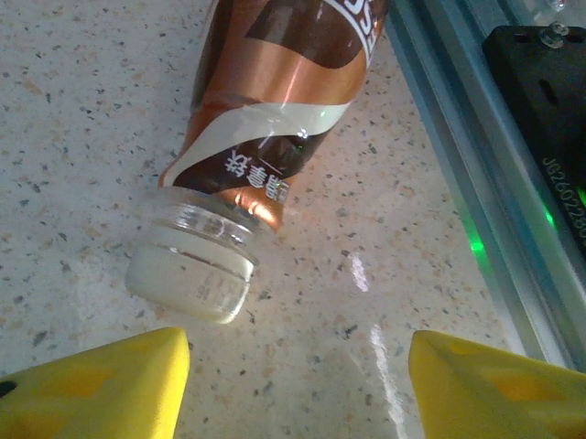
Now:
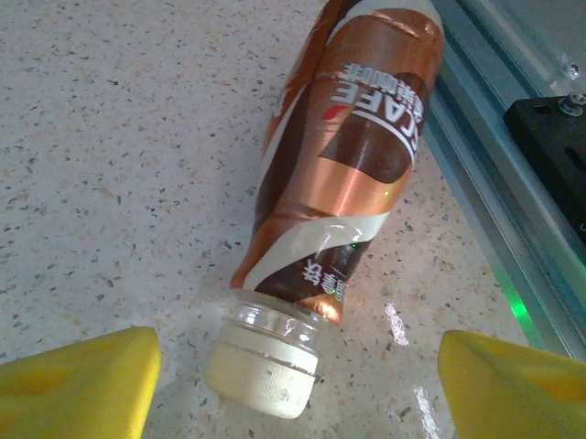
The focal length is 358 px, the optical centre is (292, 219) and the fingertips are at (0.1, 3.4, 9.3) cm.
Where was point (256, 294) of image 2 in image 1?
[181, 189]
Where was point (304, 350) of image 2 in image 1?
[237, 252]
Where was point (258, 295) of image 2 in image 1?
[184, 192]
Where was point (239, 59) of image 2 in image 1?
out of view
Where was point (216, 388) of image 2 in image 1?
[146, 293]
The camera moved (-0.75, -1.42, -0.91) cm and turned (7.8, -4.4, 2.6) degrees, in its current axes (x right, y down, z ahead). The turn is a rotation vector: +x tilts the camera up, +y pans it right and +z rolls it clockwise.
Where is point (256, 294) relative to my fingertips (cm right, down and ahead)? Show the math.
Match in image 1: (181, 189)
Lens distortion: small
With the camera's turn undone = (181, 189) rotated by (-7.8, 4.4, -2.6) degrees = (211, 242)
Shift in y = 242 − 294 = -52 px
Pixels from centre = 242 − 219 = 23 px
Depth = (focal length × move down − pixels from centre × move ahead) / shift = (358 × (-1.42) − 23 × (-0.91)) / (-52) = (-508.36 − (-20.93)) / (-52) = -487.43 / (-52) = 9.4 cm
Right of the camera = (x − centre x) × depth / focal length = (256 − 292) × 9.4 / 358 = -0.9 cm
Down from the camera = (y − centre y) × depth / focal length = (294 − 219) × 9.4 / 358 = 2.0 cm
Offset = (right, down, depth) − fingertips = (-0.9, 2.0, 9.4) − (0.1, 3.4, 9.3) = (-1.0, -1.4, 0.1) cm
If I closed now, would that point be between the fingertips? maybe
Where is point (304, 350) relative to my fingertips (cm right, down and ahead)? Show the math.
Match in image 1: (237, 252)
Lens distortion: small
With the camera's turn undone = (237, 252) rotated by (-7.8, 4.4, -2.6) degrees = (267, 303)
Shift in y = 303 − 350 = -47 px
Pixels from centre = 303 − 219 = 84 px
Depth = (focal length × move down − pixels from centre × move ahead) / shift = (358 × (-1.42) − 84 × (-0.91)) / (-47) = (-508.36 − (-76.44)) / (-47) = -431.92 / (-47) = 9.2 cm
Right of the camera = (x − centre x) × depth / focal length = (304 − 292) × 9.2 / 358 = 0.3 cm
Down from the camera = (y − centre y) × depth / focal length = (350 − 219) × 9.2 / 358 = 3.4 cm
Offset = (right, down, depth) − fingertips = (0.3, 3.4, 9.2) − (0.1, 3.4, 9.3) = (0.2, 0.0, -0.1) cm
If I closed now, would that point be between the fingertips? yes
